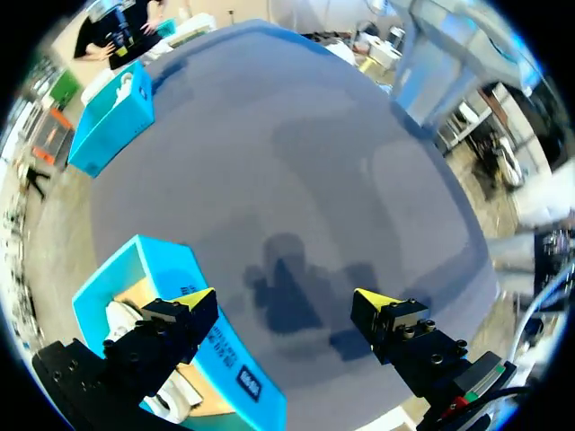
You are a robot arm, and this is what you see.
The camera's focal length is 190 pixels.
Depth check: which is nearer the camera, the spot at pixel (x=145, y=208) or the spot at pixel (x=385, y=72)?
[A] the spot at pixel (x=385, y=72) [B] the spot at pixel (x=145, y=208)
B
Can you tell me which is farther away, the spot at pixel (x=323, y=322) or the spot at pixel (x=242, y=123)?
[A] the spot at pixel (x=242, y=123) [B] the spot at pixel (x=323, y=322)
A
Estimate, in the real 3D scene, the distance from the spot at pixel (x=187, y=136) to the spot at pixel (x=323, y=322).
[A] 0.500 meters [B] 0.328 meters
A
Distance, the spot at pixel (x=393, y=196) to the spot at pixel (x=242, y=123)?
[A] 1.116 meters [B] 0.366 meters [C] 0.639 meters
B
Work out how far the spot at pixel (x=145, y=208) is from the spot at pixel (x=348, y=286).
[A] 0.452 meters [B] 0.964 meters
A
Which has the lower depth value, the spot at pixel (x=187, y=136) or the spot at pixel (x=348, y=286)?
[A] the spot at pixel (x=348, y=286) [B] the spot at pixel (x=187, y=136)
A
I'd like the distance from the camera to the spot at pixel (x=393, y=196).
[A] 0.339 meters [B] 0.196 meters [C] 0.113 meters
A
